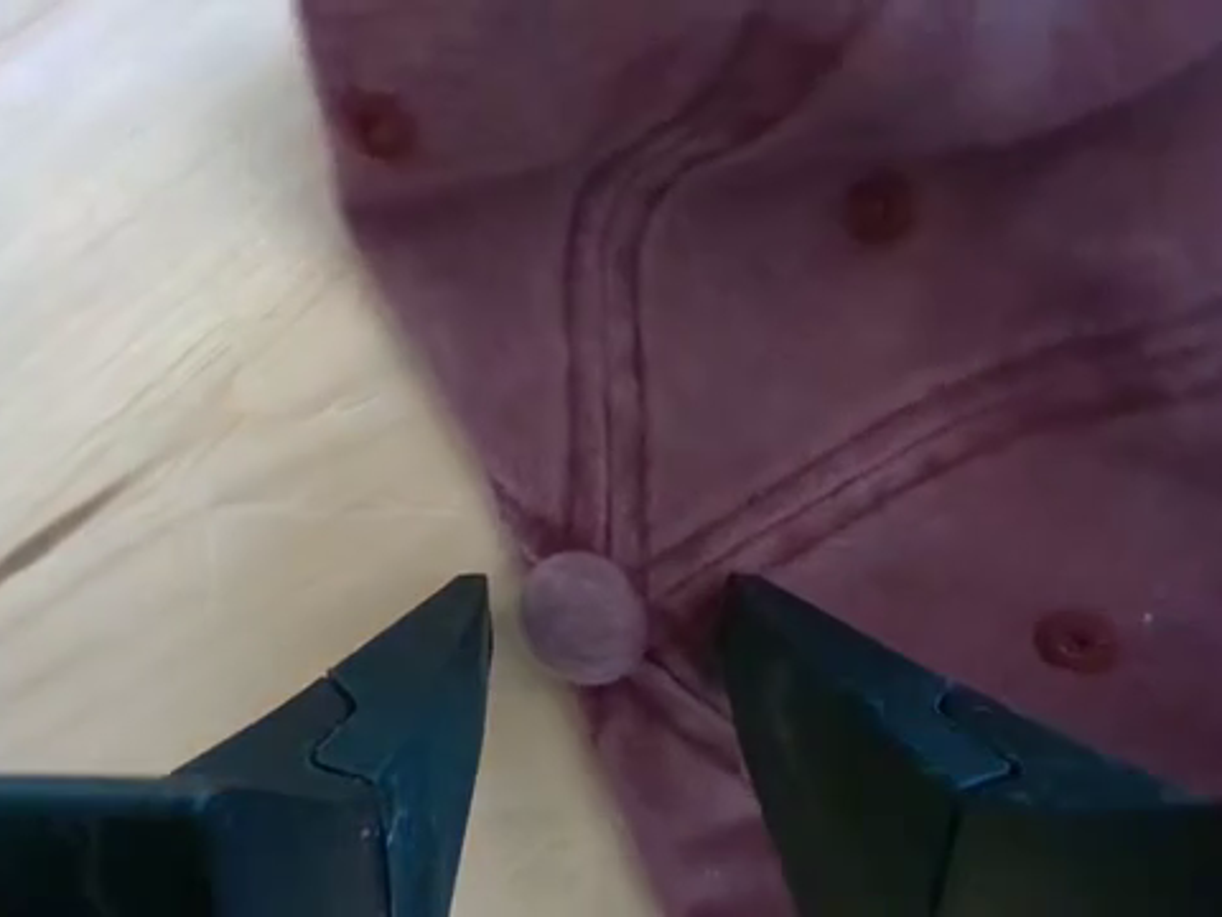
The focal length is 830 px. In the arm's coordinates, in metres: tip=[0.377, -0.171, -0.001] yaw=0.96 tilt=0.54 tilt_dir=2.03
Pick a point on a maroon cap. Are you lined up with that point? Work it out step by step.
Maroon cap: at (838, 263)
Where the gripper would land: (580, 610)
Gap right in the picture ≈ 0.033 m
Gap up in the picture ≈ 0.047 m
Picture right, in the arm's axes = (cos(yaw), sin(yaw)) = (cos(0.96), sin(0.96)) = (0.574, 0.819)
Picture up, in the arm's axes = (-sin(yaw), cos(yaw)) = (-0.819, 0.574)
Move = gap right × picture right + gap up × picture up = 0.033 × (0.574, 0.819) + 0.047 × (-0.819, 0.574) = (-0.020, 0.054) m
New position = tip + move = (0.377, -0.171) + (-0.020, 0.054) = (0.357, -0.117) m
Distance to move = √((-0.020)² + 0.054²) = 0.058 m
Lined up (within 0.02 m)? 0.058 ≥ 0.02, so no
